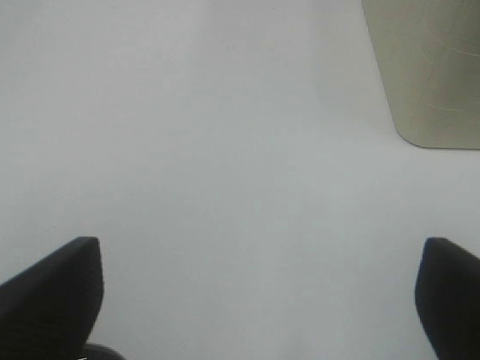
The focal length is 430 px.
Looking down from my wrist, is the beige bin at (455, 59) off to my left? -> no
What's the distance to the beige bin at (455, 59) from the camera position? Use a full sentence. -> The scene depth at the beige bin at (455, 59) is 375 mm.
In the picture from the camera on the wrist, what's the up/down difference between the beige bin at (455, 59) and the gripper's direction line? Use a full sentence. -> The up/down offset of the beige bin at (455, 59) from the tool axis, in the gripper's frame, is 17 mm up.
